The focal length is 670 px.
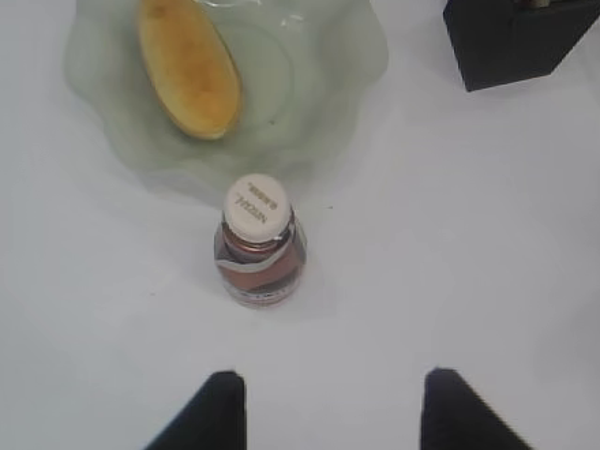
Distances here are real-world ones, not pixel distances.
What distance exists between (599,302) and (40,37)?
18.08 inches

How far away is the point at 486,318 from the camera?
477 millimetres

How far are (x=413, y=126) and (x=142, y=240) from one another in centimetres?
22.0

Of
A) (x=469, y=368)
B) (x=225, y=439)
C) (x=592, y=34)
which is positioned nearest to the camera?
(x=225, y=439)

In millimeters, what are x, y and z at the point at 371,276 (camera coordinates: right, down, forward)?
(52, 37, 481)

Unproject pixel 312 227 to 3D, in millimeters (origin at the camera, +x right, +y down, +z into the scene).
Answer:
(10, 2, 489)

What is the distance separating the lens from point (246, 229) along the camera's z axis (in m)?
0.321

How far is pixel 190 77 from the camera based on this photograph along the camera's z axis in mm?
448

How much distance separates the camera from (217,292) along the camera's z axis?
18.66 inches

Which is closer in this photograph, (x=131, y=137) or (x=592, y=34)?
(x=131, y=137)

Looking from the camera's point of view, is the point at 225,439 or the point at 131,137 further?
the point at 131,137

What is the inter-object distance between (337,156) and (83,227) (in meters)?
0.190

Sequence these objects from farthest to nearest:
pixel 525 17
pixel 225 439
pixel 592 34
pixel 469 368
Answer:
1. pixel 592 34
2. pixel 469 368
3. pixel 525 17
4. pixel 225 439

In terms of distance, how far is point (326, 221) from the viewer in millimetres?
491

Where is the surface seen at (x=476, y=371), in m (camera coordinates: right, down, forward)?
(0.124, 0.103, 0.466)

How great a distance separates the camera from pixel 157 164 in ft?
1.469

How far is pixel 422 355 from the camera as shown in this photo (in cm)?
46.8

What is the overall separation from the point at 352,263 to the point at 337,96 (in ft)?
0.398

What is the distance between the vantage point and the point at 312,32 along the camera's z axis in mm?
521

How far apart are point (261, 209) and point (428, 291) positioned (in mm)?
203

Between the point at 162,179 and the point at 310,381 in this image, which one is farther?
the point at 162,179

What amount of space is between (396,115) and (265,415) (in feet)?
0.797

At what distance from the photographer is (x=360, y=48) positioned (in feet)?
1.574
